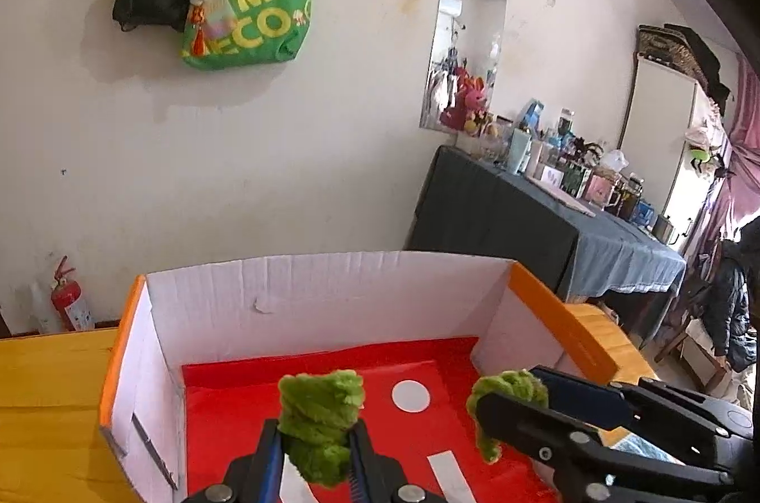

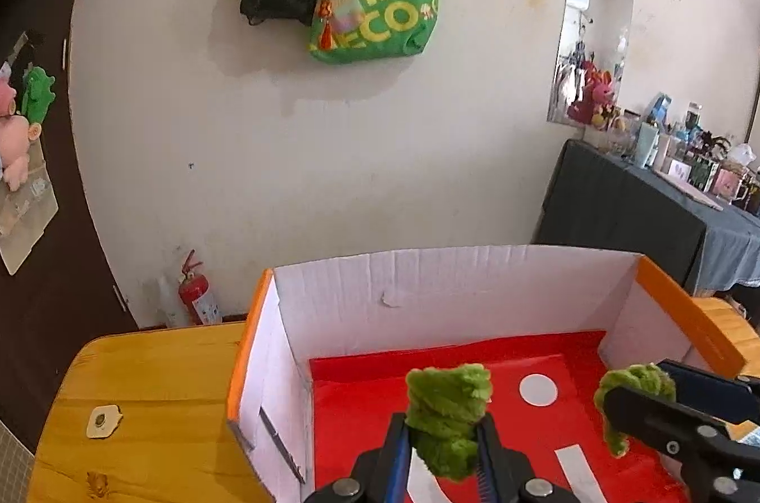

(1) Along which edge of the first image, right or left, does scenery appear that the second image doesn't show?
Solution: Right
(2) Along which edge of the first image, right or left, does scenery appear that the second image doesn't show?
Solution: Right
